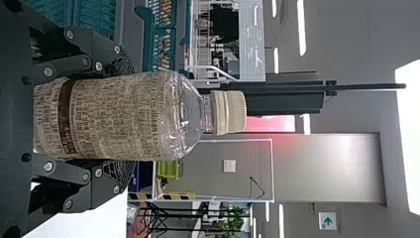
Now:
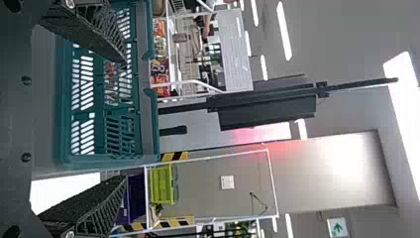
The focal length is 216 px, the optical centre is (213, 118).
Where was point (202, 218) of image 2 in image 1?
[202, 195]
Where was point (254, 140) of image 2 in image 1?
[259, 129]
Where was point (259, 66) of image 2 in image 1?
[271, 58]
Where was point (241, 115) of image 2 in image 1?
[251, 104]
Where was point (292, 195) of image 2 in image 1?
[289, 185]
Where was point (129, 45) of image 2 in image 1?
[169, 30]
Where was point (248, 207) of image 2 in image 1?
[246, 191]
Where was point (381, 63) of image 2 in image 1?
[393, 69]
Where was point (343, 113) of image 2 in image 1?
[349, 113]
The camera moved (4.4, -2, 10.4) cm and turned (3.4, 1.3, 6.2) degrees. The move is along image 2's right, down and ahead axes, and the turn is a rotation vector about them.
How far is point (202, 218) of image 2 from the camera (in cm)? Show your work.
Match in image 1: (202, 195)
Lens distortion: small
With the camera's turn undone = (202, 195) rotated by (-3.4, -1.3, -6.2) degrees = (206, 211)
Disparity in y = 211 - 218 = -7 px, too small to triangulate
Depth by eye ~ 203.7 cm
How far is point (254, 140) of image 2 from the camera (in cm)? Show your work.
Match in image 1: (259, 129)
Lens distortion: small
With the camera's turn undone = (259, 129) rotated by (-3.4, -1.3, -6.2) degrees = (256, 137)
Disparity in y = 137 - 140 = -3 px, too small to triangulate
Depth by eye ~ 221.5 cm
